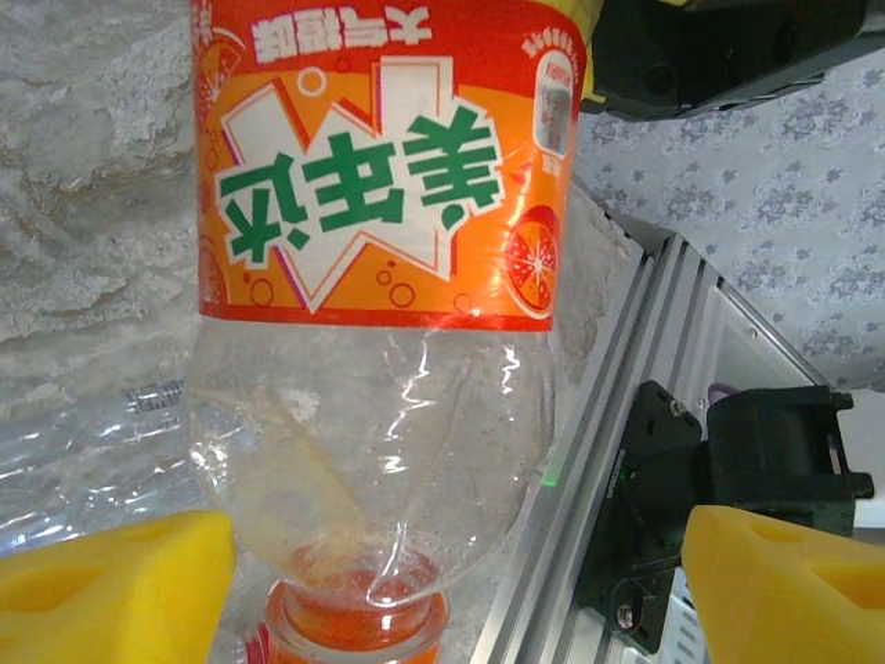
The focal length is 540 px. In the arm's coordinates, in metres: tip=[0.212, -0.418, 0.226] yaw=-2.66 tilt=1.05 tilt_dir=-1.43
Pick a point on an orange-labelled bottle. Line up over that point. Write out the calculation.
Orange-labelled bottle: pixel (387, 180)
Where the gripper would land: (233, 599)
Error right in the image ~ -0.032 m (measured in the arm's xy plane; from this camera angle, the point appears right of the landing spot)
Error up in the image ~ 0.034 m
Image right, in the arm's axes = (cos(yaw), sin(yaw)) = (cos(-2.66), sin(-2.66)) = (-0.886, -0.463)
Image up, in the arm's axes = (-sin(yaw), cos(yaw)) = (0.463, -0.886)
Move = error right * image right + error up * image up = -0.032 * (-0.886, -0.463) + 0.034 * (0.463, -0.886) = (0.044, -0.015) m
New position = tip + move = (0.212, -0.418) + (0.044, -0.015) = (0.256, -0.433) m
Distance to move = sqrt(0.044**2 + (-0.015)**2) = 0.046 m
Lined up before moving (within 0.02 m)? 0.046 >= 0.02, so no
